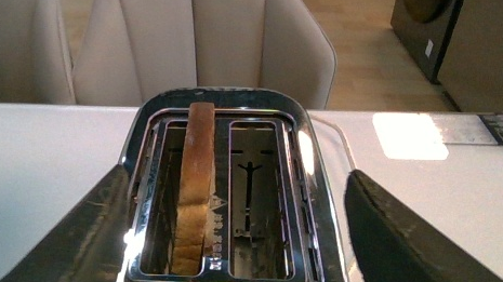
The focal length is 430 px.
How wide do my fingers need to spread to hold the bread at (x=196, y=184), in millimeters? It measures about 19 millimeters.
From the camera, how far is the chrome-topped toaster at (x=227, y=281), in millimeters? It's roughly 241 millimeters from the lens.
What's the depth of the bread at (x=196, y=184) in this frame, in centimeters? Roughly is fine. Approximately 27 centimeters.
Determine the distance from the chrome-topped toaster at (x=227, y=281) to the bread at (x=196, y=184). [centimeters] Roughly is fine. Close to 6 centimeters.
